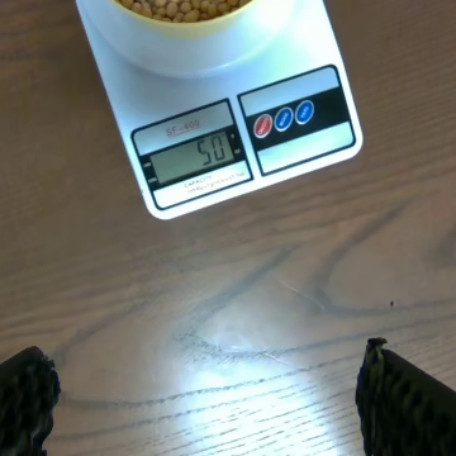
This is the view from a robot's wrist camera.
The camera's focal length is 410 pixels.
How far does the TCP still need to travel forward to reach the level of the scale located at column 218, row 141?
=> Still 19.7 centimetres.
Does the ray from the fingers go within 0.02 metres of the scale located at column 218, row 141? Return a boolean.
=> true
